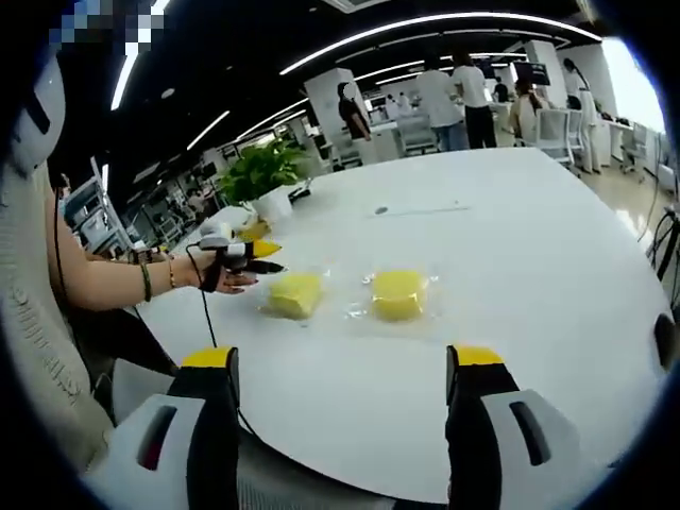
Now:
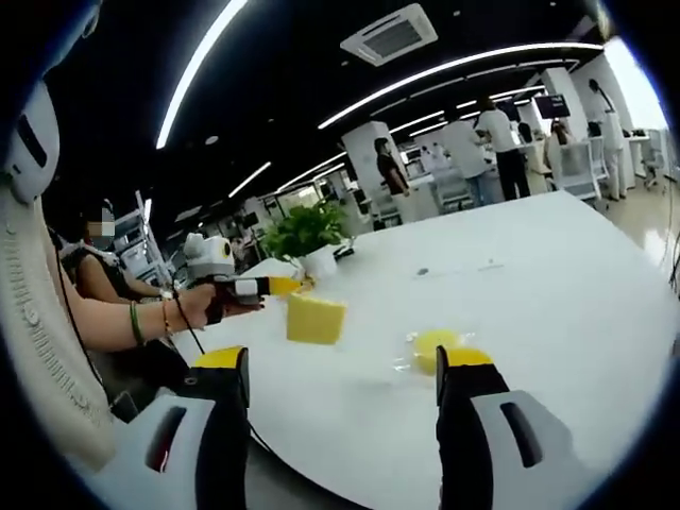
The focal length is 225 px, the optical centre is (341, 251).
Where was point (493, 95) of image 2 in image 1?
[471, 53]
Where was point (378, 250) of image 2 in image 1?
[336, 190]
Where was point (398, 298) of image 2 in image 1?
[355, 237]
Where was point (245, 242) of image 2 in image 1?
[205, 194]
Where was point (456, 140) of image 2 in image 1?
[424, 89]
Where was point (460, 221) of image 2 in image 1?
[423, 164]
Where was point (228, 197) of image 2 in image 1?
[186, 149]
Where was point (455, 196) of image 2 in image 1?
[418, 143]
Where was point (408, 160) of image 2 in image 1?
[372, 108]
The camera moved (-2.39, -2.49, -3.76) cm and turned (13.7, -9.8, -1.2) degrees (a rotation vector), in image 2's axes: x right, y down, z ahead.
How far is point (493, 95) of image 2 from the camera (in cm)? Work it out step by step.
In image 1: (471, 53)
Lens distortion: too large to triangulate
Depth by eye ~ 400.0 cm
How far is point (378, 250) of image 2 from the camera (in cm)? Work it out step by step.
In image 1: (336, 190)
Lens distortion: small
Without the rotation = (336, 190) rotated by (-13.7, 9.8, 1.2) degrees = (375, 245)
Parallax in y = 245 - 250 = -5 px, too small to triangulate
Depth by eye ~ 103.0 cm
